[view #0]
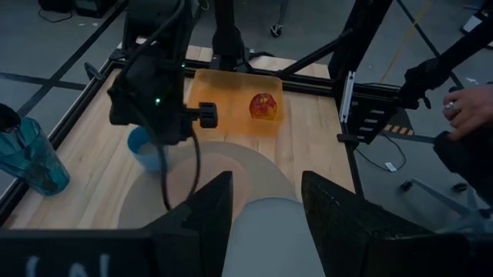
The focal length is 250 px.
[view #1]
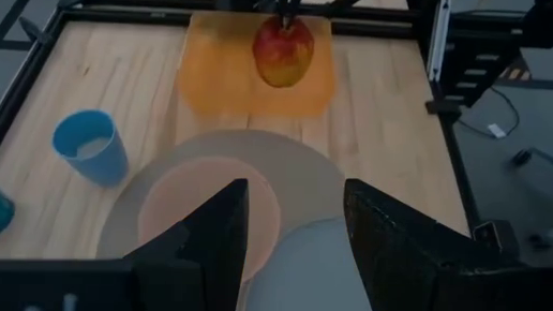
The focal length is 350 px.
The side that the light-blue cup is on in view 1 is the left.
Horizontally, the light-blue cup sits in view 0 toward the left.
